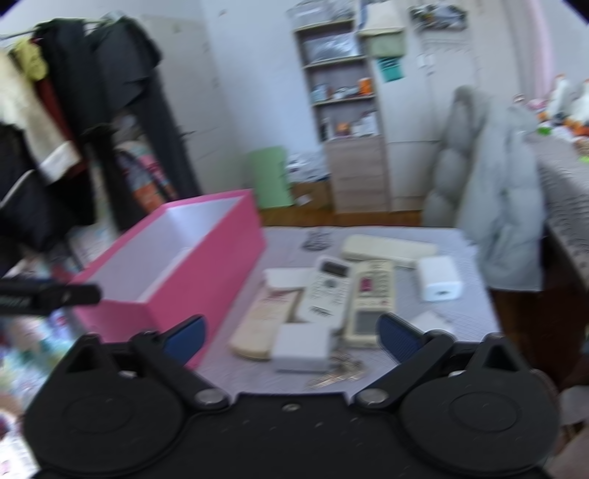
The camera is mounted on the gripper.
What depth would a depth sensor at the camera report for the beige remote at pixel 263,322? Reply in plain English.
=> In camera coordinates, the beige remote at pixel 263,322 has a depth of 319 millimeters.
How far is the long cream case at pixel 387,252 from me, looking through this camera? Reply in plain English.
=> The camera sees the long cream case at pixel 387,252 at a depth of 392 millimeters.
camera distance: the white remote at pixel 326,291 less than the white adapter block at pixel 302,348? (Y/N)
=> N.
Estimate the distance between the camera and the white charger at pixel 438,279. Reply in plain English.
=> In camera coordinates, the white charger at pixel 438,279 has a depth of 304 millimeters.
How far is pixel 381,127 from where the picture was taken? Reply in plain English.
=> From the lens, pixel 381,127 is about 1752 millimeters away.
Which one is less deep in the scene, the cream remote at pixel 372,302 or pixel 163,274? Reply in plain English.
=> Looking at the cream remote at pixel 372,302 and pixel 163,274, the camera sits closer to the cream remote at pixel 372,302.
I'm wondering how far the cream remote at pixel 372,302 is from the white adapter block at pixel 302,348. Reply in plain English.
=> The white adapter block at pixel 302,348 and the cream remote at pixel 372,302 sit about 106 millimeters from each other.
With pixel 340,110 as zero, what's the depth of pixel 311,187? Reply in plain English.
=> The range offset of pixel 311,187 beyond pixel 340,110 is 352 millimeters.
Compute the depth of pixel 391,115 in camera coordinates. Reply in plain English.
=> The range from the camera to pixel 391,115 is 1666 millimeters.
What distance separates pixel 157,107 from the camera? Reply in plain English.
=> Pixel 157,107 has a depth from the camera of 916 millimeters.
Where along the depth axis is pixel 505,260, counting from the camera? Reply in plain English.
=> Pixel 505,260 lies at roughly 686 millimeters from the camera.
